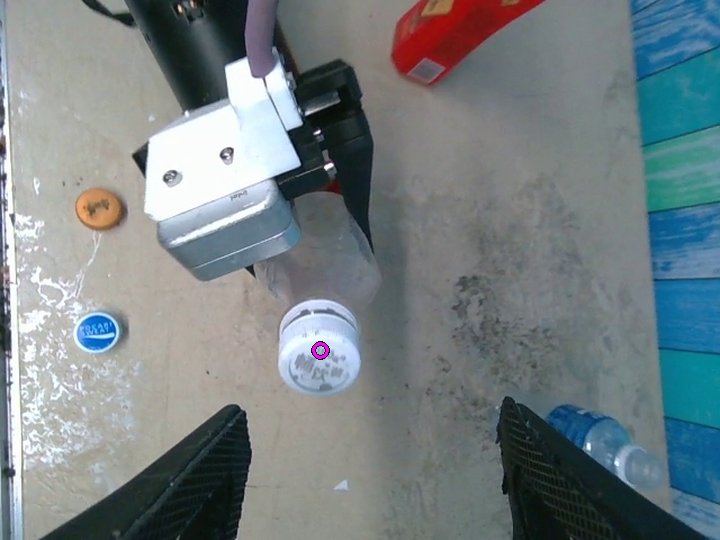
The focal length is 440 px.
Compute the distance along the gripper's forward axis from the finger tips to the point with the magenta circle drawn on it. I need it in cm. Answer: 5.4 centimetres
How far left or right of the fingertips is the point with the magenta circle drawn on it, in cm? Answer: Left by 1.6 centimetres
